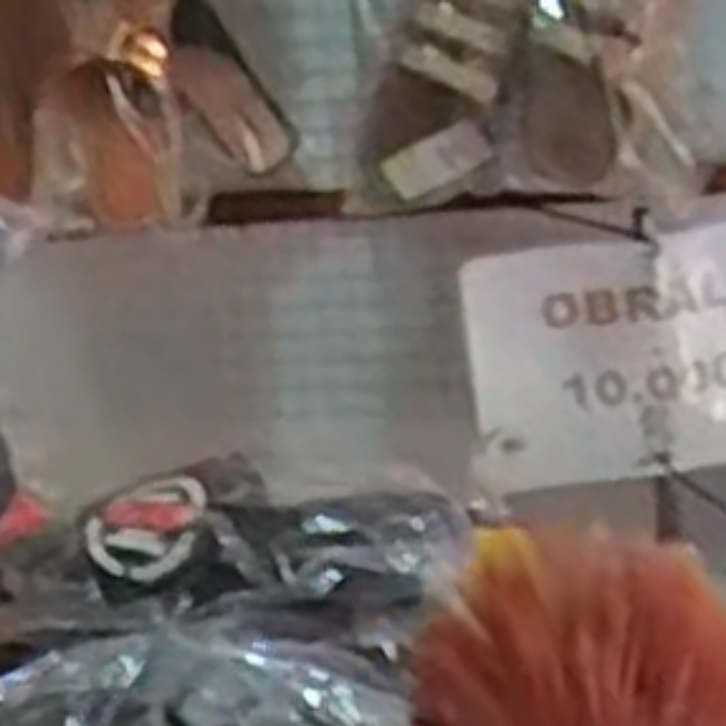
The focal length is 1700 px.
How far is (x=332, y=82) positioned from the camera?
153.3 cm

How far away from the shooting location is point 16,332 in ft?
5.480

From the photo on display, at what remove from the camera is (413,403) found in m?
1.730

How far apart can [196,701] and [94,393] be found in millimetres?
982

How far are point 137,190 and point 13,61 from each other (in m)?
0.145

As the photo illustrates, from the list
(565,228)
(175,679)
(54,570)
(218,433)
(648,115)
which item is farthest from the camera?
(218,433)

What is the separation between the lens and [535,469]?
61.15 inches

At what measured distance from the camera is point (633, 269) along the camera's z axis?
1479 millimetres

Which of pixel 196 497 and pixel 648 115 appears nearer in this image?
pixel 196 497

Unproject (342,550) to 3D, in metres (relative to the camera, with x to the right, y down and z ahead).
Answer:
(-0.010, 0.088, 0.822)

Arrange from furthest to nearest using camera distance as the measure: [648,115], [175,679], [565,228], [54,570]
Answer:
1. [565,228]
2. [648,115]
3. [54,570]
4. [175,679]

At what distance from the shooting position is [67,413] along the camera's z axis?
1.687 metres

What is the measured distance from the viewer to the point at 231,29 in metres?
1.541

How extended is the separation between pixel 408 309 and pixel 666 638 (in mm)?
1124

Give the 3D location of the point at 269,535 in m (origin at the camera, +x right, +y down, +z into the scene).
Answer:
(-0.045, 0.081, 0.827)

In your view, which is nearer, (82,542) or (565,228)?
(82,542)

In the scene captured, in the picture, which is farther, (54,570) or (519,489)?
(519,489)

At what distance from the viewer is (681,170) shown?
4.399ft

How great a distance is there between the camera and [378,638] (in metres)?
0.818

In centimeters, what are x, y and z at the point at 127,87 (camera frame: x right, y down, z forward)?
(-18.4, -21.5, 131.7)

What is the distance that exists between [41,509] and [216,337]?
597 millimetres

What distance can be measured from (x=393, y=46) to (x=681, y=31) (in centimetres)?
22.5

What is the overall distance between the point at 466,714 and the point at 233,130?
1.048 metres
